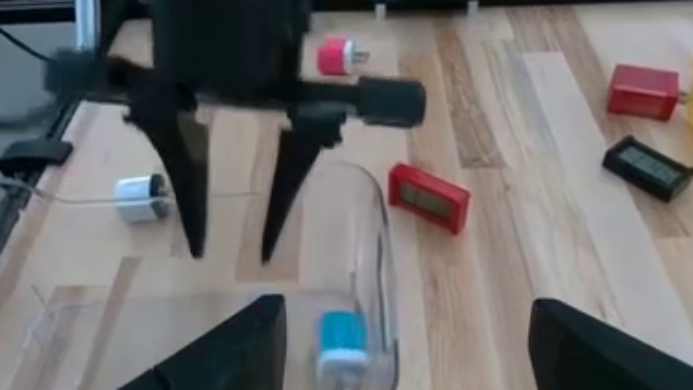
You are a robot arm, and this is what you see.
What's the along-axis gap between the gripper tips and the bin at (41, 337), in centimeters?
25.5
